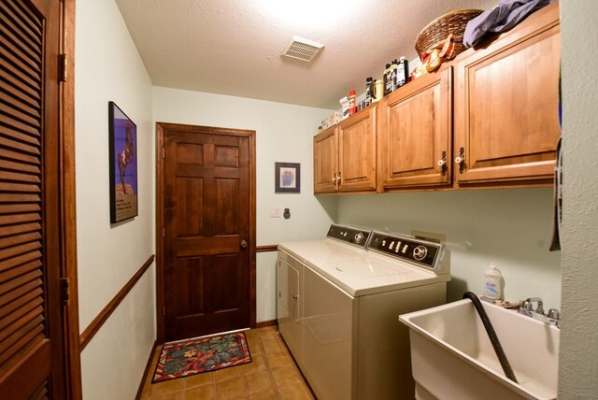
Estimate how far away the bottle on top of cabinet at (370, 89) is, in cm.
184.5
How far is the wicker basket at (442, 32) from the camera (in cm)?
120.2
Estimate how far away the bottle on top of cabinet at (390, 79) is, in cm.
162.2
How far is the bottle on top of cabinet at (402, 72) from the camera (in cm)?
152.8
